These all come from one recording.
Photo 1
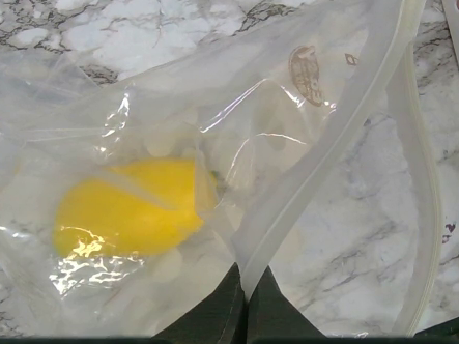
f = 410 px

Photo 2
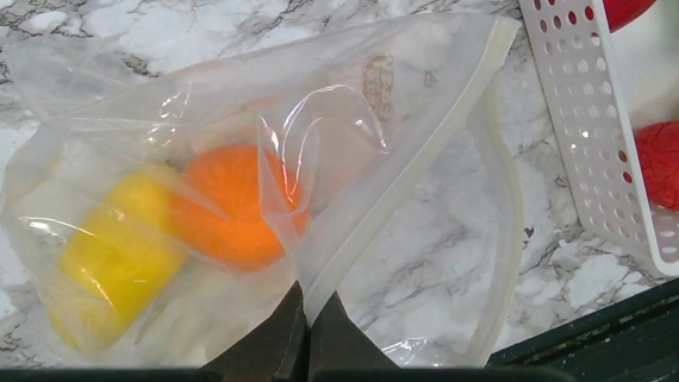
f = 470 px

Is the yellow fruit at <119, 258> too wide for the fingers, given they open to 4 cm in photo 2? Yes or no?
Yes.

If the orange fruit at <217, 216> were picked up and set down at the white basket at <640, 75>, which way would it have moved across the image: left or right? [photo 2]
Right.

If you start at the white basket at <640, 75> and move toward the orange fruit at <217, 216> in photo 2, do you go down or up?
Down.

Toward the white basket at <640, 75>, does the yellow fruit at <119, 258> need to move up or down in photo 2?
Up.

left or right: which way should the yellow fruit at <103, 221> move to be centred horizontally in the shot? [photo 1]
Right.

